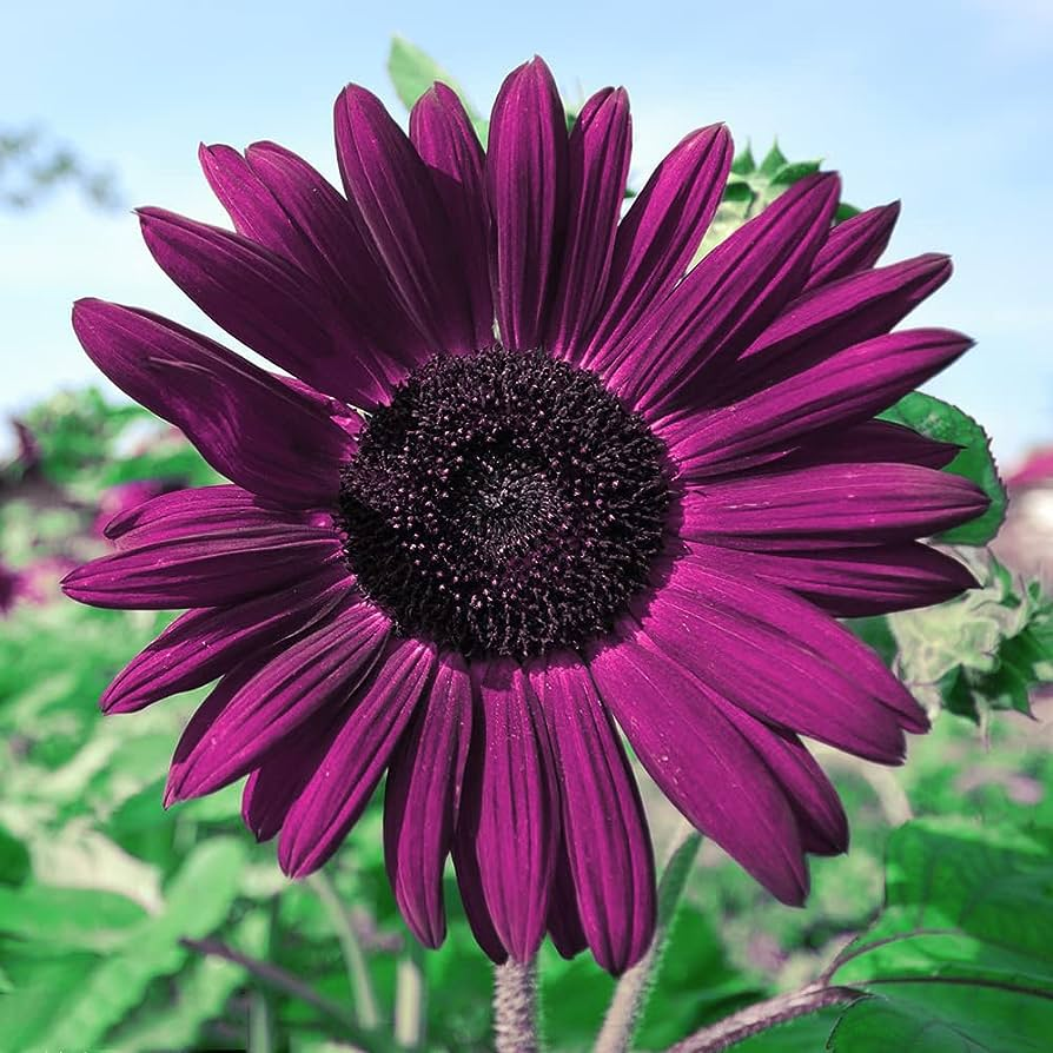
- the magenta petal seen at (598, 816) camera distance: 28.9 centimeters
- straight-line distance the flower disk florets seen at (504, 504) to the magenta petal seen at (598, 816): 6.6 centimeters
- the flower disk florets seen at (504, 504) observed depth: 33.2 centimeters
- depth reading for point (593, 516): 32.7 centimeters
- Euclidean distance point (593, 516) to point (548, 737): 4.3 centimeters
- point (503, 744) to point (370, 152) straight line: 9.6 centimeters
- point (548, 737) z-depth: 30.6 centimeters
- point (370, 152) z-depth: 29.3 centimeters
